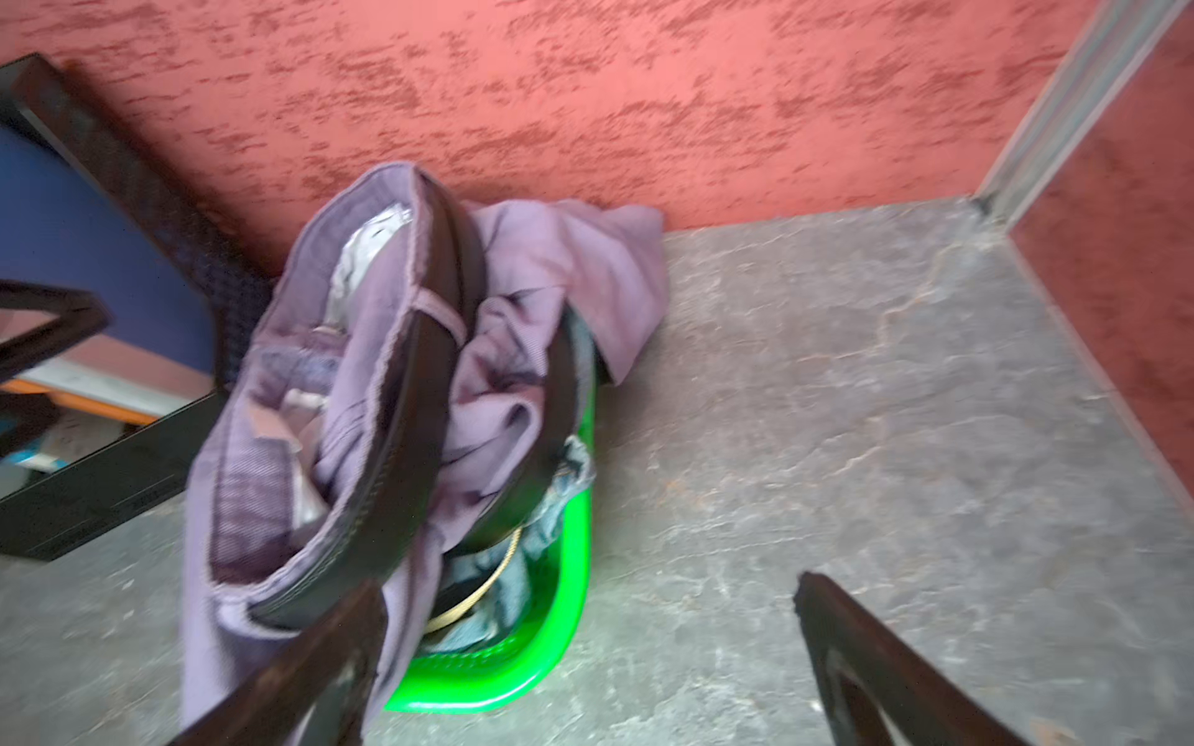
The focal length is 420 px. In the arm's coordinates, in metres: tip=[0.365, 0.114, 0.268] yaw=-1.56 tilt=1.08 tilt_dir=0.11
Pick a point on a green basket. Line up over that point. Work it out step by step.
Green basket: at (454, 682)
Spot straight below the gripper: (655, 657)
Error right in the image ≈ -0.104 m
Error up in the image ≈ -0.014 m
Image right, in the arm's axes = (cos(yaw), sin(yaw)) = (cos(-1.56), sin(-1.56)) = (0.011, -1.000)
Image up, in the arm's axes = (-sin(yaw), cos(yaw)) = (1.000, 0.011)
Move = error right * image right + error up * image up = -0.104 * (0.011, -1.000) + (-0.014) * (1.000, 0.011) = (-0.015, 0.104) m
Target = tip + move = (0.365, 0.114) + (-0.015, 0.104) = (0.350, 0.218) m
Distance to move = sqrt((-0.015)^2 + 0.104^2) = 0.105 m
Lined up to begin with (within 0.02 m)? 0.105 >= 0.02, so no
